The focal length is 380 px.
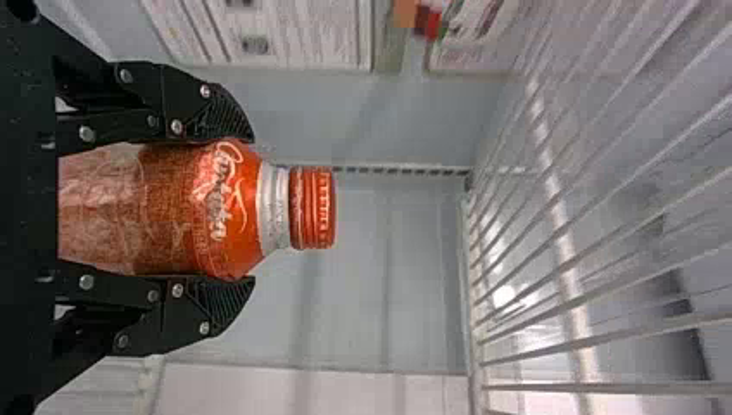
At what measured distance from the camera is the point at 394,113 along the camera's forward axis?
30.7 cm

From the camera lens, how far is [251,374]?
322mm

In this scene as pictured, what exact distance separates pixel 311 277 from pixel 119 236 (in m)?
0.254

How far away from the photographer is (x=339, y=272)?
377 millimetres

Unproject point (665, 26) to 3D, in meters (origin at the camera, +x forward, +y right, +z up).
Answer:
(0.117, 0.093, 0.056)

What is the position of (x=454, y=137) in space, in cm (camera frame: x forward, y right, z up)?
(33.2, 7.4, 6.0)

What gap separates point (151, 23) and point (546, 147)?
25.5cm

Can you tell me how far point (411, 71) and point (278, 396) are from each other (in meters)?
0.281

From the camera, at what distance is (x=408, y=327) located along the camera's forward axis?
35.4 cm

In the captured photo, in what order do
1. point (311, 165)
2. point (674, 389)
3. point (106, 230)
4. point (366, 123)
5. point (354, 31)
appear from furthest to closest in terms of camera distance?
point (311, 165)
point (366, 123)
point (354, 31)
point (106, 230)
point (674, 389)

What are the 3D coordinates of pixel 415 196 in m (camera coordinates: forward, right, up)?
(0.410, 0.047, 0.010)

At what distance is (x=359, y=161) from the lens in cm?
37.6

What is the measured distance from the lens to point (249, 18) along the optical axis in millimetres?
233

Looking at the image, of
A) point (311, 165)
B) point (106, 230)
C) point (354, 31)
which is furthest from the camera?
point (311, 165)

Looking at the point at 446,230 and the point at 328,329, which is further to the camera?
the point at 446,230

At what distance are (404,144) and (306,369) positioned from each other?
0.716ft

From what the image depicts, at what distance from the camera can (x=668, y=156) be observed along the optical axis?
13.47 inches

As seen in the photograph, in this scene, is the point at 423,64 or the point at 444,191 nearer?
the point at 423,64

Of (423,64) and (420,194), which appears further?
(420,194)

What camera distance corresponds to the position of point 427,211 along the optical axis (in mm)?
402

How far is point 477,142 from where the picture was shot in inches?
13.27

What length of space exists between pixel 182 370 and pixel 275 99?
246mm

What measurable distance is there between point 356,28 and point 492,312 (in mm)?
219
